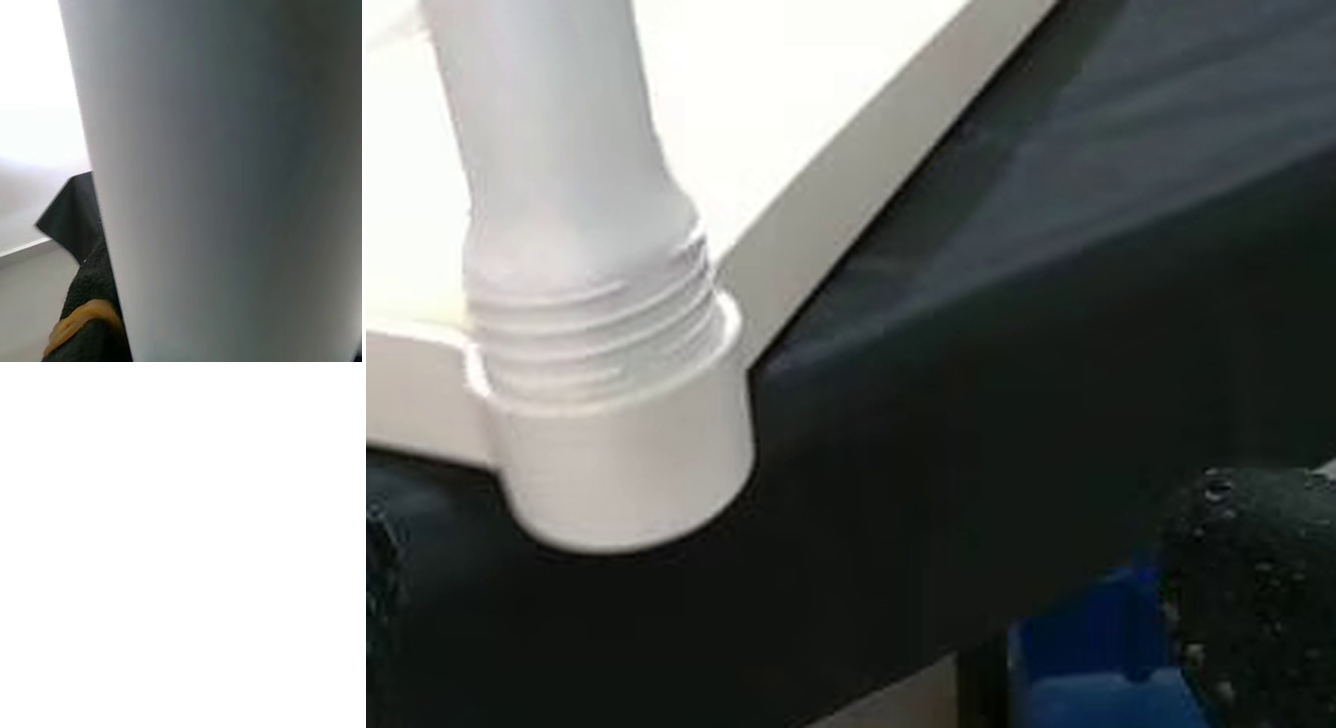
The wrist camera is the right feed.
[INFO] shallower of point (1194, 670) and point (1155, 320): point (1194, 670)
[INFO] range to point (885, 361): 26.2 cm
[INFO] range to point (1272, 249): 30.3 cm
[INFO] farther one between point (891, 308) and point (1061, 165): point (1061, 165)
